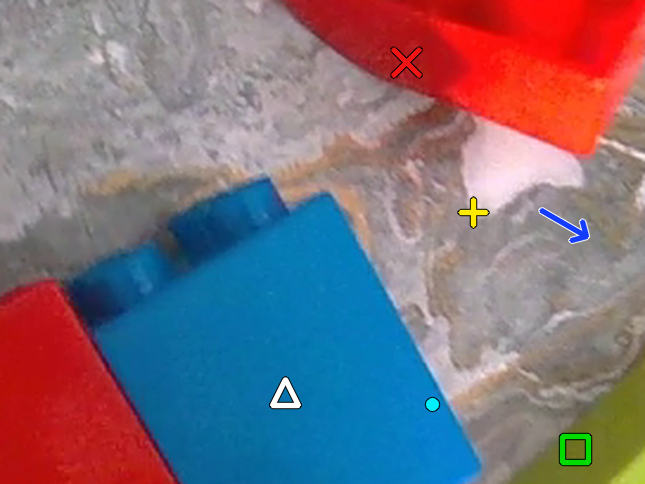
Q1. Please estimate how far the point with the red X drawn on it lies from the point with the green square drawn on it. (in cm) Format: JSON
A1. {"estimate_cm": 6.4}

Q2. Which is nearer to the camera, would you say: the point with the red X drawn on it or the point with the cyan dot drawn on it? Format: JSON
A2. {"estimate": "point with the cyan dot drawn on it"}

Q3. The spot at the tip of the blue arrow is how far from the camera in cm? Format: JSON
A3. {"estimate_cm": 15.8}

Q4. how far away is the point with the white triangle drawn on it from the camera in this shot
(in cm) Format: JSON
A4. {"estimate_cm": 10.4}

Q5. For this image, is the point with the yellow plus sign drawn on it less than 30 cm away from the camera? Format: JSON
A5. {"estimate": true}

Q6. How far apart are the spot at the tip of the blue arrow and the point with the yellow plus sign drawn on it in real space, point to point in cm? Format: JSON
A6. {"estimate_cm": 2.1}

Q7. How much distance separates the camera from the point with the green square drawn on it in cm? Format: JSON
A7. {"estimate_cm": 14.8}

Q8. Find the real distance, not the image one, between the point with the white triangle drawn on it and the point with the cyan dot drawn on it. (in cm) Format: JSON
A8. {"estimate_cm": 1.8}

